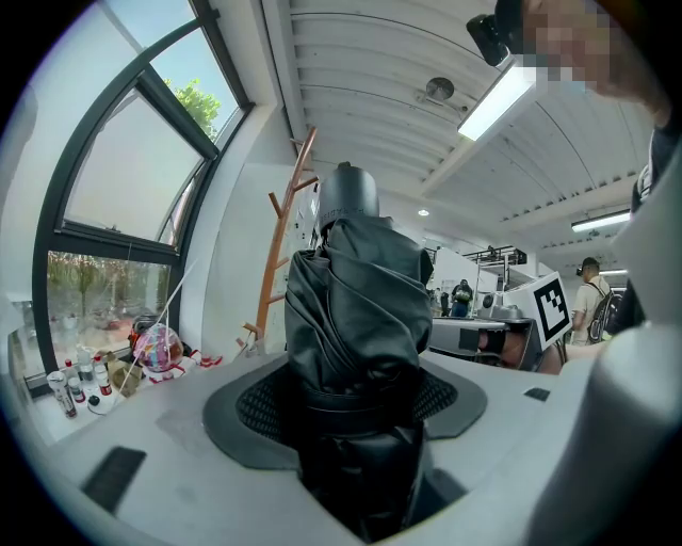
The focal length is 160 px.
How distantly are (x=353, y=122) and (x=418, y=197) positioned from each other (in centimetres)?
144.5

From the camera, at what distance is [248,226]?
3.044ft

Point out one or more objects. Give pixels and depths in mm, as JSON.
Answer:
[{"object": "folded black umbrella", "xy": [358, 300], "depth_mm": 77}]

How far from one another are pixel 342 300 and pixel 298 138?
7.373 feet

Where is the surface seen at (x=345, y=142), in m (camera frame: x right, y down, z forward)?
(0.037, -1.679, 1.753)

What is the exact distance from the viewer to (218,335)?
2.883 feet

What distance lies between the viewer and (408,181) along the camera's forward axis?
221.7cm

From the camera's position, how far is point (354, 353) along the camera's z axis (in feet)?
0.239

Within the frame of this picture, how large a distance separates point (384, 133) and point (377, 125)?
0.453 feet

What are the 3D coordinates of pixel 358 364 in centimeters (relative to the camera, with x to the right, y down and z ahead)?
(0.8, 4.5, 7.2)

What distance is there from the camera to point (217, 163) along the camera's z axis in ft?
3.007

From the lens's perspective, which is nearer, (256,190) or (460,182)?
(256,190)

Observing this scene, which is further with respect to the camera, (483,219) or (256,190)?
(483,219)

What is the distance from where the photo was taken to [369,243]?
0.088m

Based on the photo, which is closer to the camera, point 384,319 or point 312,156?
point 384,319

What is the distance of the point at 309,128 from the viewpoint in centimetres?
158.7

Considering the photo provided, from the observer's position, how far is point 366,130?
150.4 cm

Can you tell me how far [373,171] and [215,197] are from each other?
2.188 metres
